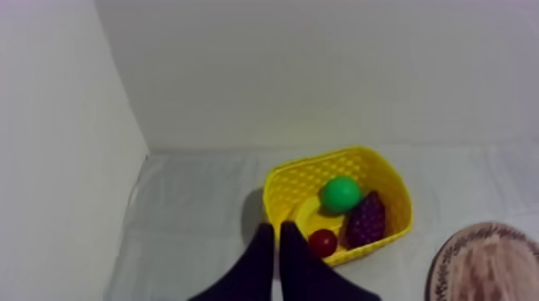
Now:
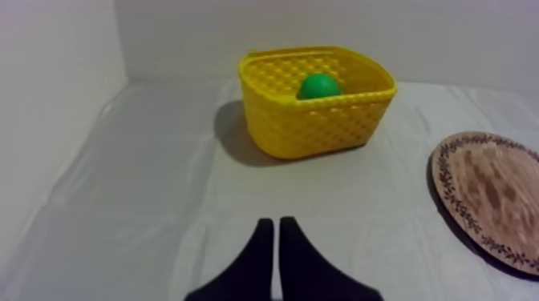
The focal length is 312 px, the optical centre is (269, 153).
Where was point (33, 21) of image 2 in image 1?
[47, 167]
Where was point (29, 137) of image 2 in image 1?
[77, 268]
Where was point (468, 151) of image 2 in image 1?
[470, 250]
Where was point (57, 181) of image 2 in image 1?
[107, 285]
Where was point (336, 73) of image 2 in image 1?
[358, 167]
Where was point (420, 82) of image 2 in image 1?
[441, 145]
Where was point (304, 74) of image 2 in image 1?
[327, 173]
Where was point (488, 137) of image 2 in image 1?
[494, 228]
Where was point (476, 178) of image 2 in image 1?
[469, 283]
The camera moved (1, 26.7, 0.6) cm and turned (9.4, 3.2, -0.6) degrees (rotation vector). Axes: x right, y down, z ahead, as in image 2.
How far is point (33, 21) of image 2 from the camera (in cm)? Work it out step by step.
In image 1: (47, 167)
Lens distortion: too large to triangulate
Depth ≈ 32.4 cm
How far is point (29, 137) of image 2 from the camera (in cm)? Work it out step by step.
In image 1: (77, 268)
Lens distortion: too large to triangulate
Depth ≈ 34.4 cm
